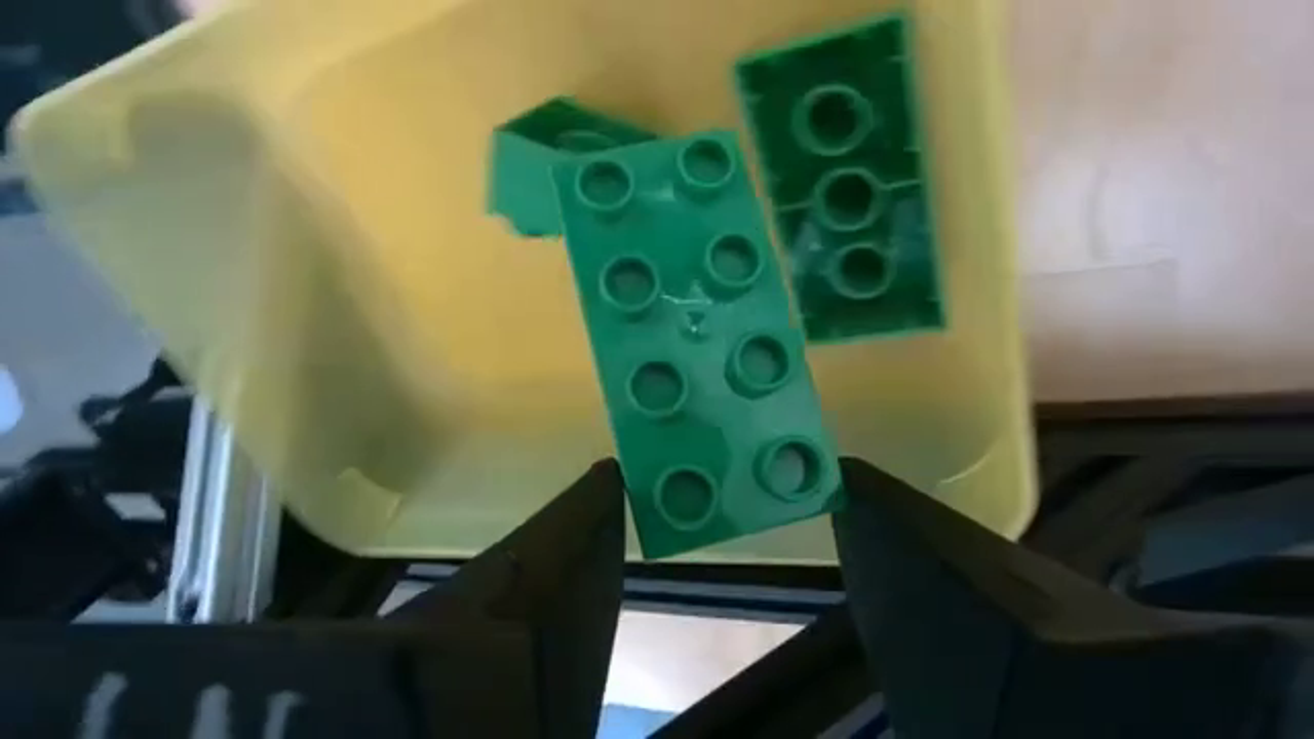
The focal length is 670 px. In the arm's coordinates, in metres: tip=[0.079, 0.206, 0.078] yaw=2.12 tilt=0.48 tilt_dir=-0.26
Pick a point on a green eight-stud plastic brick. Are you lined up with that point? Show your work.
Green eight-stud plastic brick: at (688, 329)
Going straight down, the gripper lands at: (725, 487)
Offset right in the image: about -0.010 m
Offset up in the image: about 0.025 m
Image right, in the arm's axes = (cos(yaw), sin(yaw)) = (cos(2.12), sin(2.12)) = (-0.522, 0.853)
Image up, in the arm's axes = (-sin(yaw), cos(yaw)) = (-0.853, -0.522)
Move = offset right * image right + offset up * image up = -0.010 * (-0.522, 0.853) + 0.025 * (-0.853, -0.522) = (-0.016, -0.022) m
New position = tip + move = (0.079, 0.206) + (-0.016, -0.022) = (0.063, 0.184) m
Distance to move = sqrt((-0.016)^2 + (-0.022)^2) = 0.027 m
Lined up (within 0.02 m)? 0.027 >= 0.02, so no
